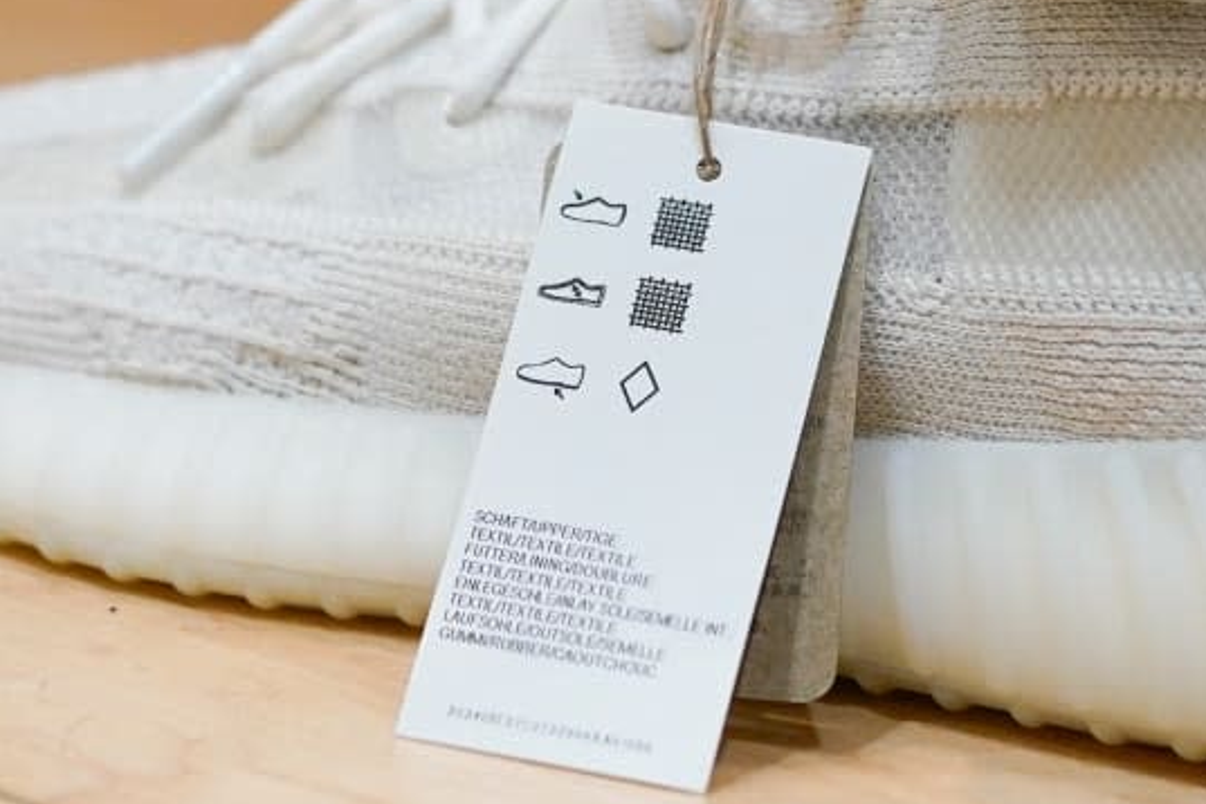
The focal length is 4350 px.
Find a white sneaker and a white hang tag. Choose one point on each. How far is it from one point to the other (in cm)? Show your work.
White sneaker: pixel (1072, 284), depth ≈ 59.4 cm
White hang tag: pixel (634, 448), depth ≈ 59.3 cm
Gap in the image plane ≈ 6.4 cm
Depth gap = 59.4 − 59.3 = 0.1 cm
Total distance = √(gap in the image plane² + depth gap²) = √(6.4² + 0.1²) = 6.4 cm
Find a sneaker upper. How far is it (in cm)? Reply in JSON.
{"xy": [984, 124], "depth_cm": 59.9}
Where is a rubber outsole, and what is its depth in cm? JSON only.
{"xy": [1117, 558], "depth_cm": 58.2}
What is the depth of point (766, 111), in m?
0.612
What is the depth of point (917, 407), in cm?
60.2
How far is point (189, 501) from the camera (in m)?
0.616
